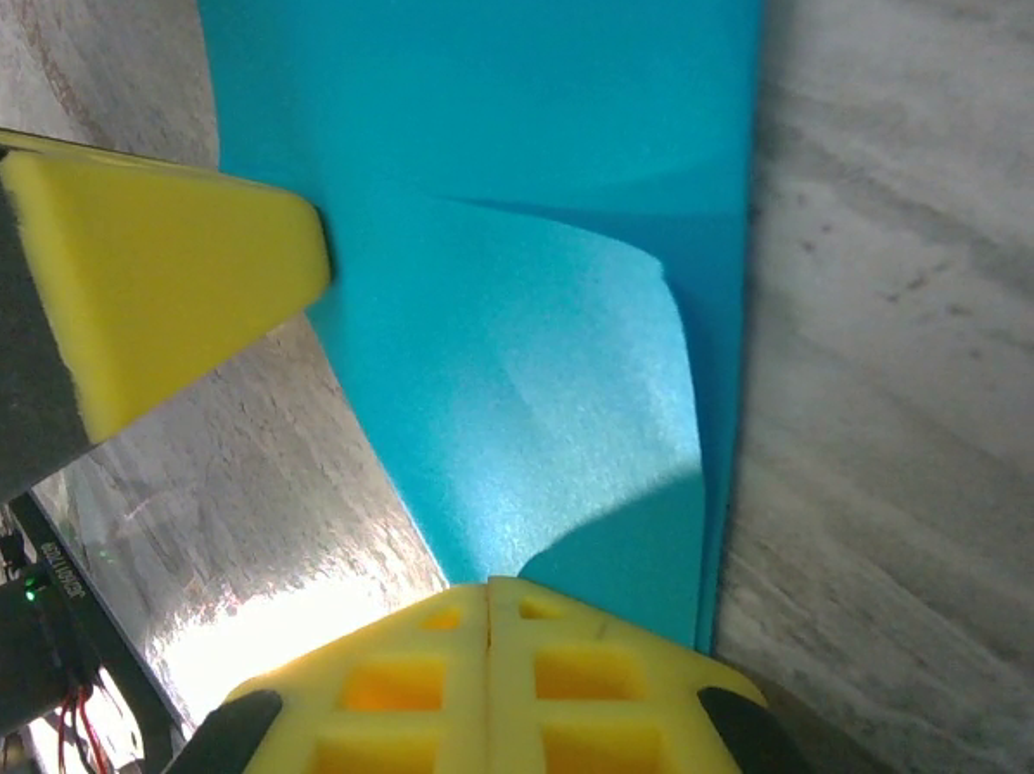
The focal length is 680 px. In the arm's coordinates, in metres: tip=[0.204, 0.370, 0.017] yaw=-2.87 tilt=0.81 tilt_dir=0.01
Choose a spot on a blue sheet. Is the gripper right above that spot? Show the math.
Blue sheet: at (512, 125)
Spot straight below the gripper: (500, 609)
Gap right in the image ≈ 0.006 m
Gap up in the image ≈ 0.064 m
Image right, in the arm's axes = (cos(yaw), sin(yaw)) = (cos(-2.87), sin(-2.87)) = (-0.963, -0.268)
Image up, in the arm's axes = (-sin(yaw), cos(yaw)) = (0.268, -0.963)
Move = gap right · image right + gap up · image up = 0.006 · (-0.963, -0.268) + 0.064 · (0.268, -0.963) = (0.011, -0.063) m
Goal = tip + move = (0.204, 0.370) + (0.011, -0.063) = (0.215, 0.307) m
Length of the move = √(0.011² + (-0.063)²) = 0.064 m
Lined up (within 0.02 m)? 0.064 ≥ 0.02, so no
